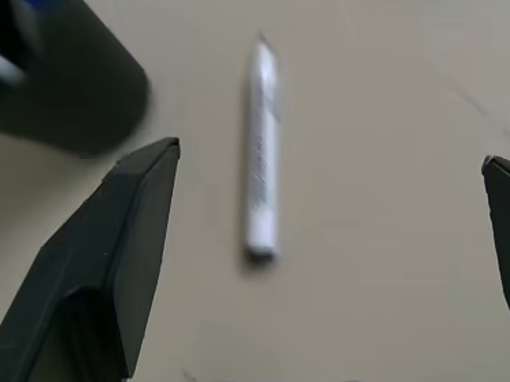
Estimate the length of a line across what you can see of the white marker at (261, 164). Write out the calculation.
Physical size ≈ 12.0 cm
Opposite edges: (261, 37), (261, 259)
Size in pixels = 259 − 37 = 222 px
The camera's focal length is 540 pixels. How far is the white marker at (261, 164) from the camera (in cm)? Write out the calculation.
Distance = focal length × physical size / size in pixels = 540 × 12.0 / 222 = 29.2 cm
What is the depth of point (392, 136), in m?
0.278
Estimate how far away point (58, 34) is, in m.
0.208
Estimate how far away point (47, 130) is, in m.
0.242
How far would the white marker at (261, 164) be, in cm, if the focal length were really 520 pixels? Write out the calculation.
Distance = focal length × physical size / size in pixels = 520 × 12.0 / 222 = 28.1 cm
